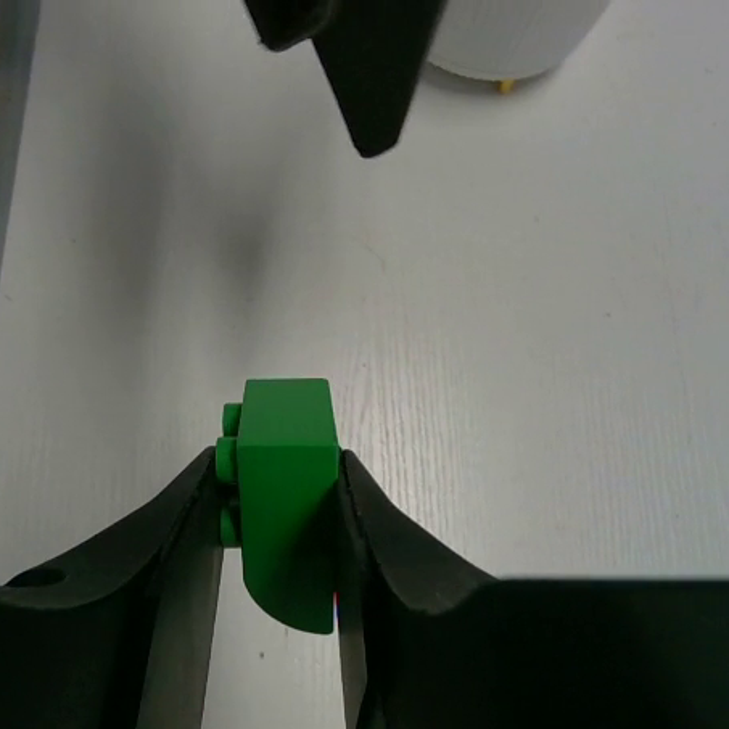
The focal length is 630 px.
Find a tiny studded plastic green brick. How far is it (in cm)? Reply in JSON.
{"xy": [284, 498], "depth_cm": 12.2}
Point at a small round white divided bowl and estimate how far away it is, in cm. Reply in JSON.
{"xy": [509, 36], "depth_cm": 34.3}
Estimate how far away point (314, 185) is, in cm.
36.6
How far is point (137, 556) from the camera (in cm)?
8.5
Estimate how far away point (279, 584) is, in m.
0.130
